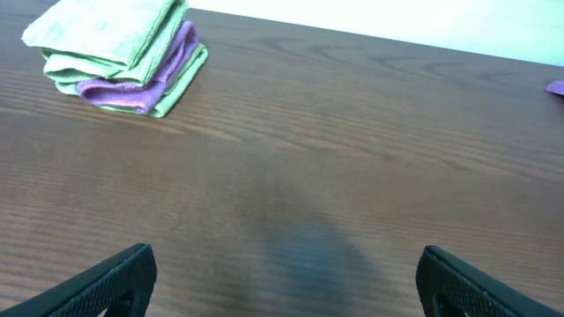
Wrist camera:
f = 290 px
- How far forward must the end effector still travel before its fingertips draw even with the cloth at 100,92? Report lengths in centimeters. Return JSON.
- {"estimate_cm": 22.3}
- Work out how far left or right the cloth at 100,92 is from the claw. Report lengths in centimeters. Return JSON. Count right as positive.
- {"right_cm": -18.9}
